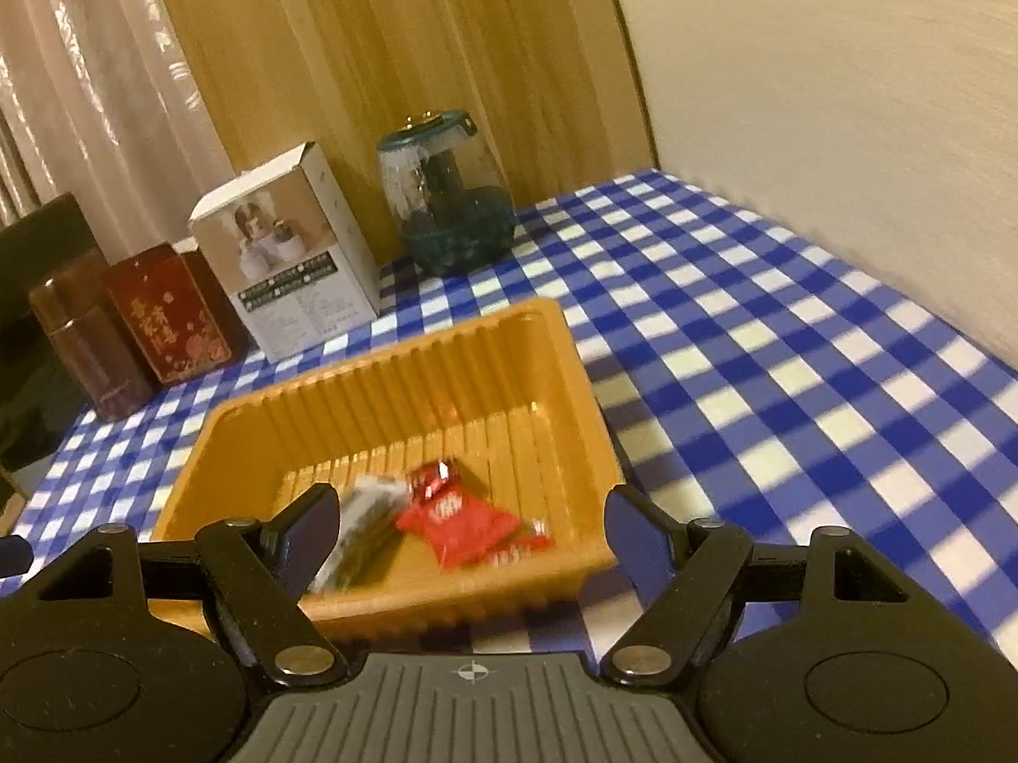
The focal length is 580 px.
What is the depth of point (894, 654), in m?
0.048
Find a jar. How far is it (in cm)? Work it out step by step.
Location: (445, 187)
Edges: (419, 118), (476, 268)
Size in pixels = sqrt((476 - 419)^2 + (268 - 118)^2) = 160 px
Real size: about 16.9 cm
Depth = focal length * real size / size in pixels = 580 * 16.9 / 160 = 61.3 cm
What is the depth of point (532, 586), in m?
0.240
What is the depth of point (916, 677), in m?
0.043
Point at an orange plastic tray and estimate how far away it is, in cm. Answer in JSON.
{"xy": [497, 393], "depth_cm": 39.2}
